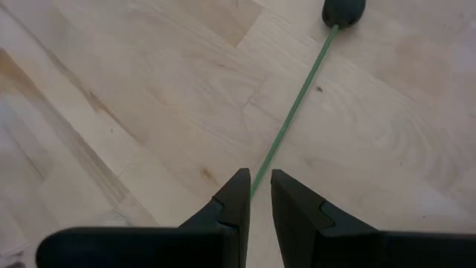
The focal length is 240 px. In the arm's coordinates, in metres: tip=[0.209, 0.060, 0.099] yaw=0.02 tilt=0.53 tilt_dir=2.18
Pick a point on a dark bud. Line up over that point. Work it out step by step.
Dark bud: pixel (342, 12)
Going straight down, the gripper lands at: (289, 165)
Offset right in the picture ≈ 0.046 m
Offset up in the picture ≈ 0.123 m
Picture right, in the arm's axes = (cos(yaw), sin(yaw)) = (cos(0.02), sin(0.02)) = (1.000, 0.020)
Picture up, in the arm's axes = (-sin(yaw), cos(yaw)) = (-0.020, 1.000)
Move = offset right × picture right + offset up × picture up = 0.046 × (1.000, 0.020) + 0.123 × (-0.020, 1.000) = (0.044, 0.124) m
Goal = tip + move = (0.209, 0.060) + (0.044, 0.124) = (0.253, 0.184) m
Length of the move = √(0.044² + 0.124²) = 0.132 m
Lined up before moving (within 0.02 m)? 0.132 ≥ 0.02, so no
